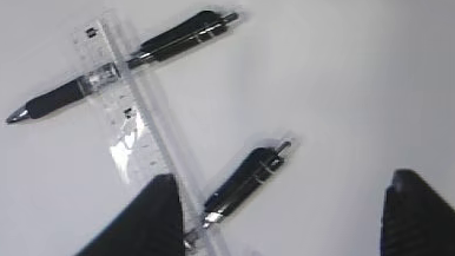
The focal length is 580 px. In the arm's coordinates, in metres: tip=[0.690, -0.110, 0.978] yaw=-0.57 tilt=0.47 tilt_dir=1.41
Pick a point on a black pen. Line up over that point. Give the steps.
Black pen: pixel (206, 25)
Where the gripper would land: (341, 115)
Gap right in the image ≈ -0.073 m
Gap up in the image ≈ 0.048 m
Image right, in the arm's axes = (cos(yaw), sin(yaw)) = (cos(-0.57), sin(-0.57)) = (0.842, -0.540)
Image up, in the arm's axes = (-sin(yaw), cos(yaw)) = (0.540, 0.842)
Move = gap right × image right + gap up × image up = -0.073 × (0.842, -0.540) + 0.048 × (0.540, 0.842) = (-0.036, 0.080) m
New position = tip + move = (0.690, -0.110) + (-0.036, 0.080) = (0.654, -0.030) m
Distance to move = √((-0.036)² + 0.080²) = 0.088 m
Lined up already (within 0.02 m)? 0.088 ≥ 0.02, so no
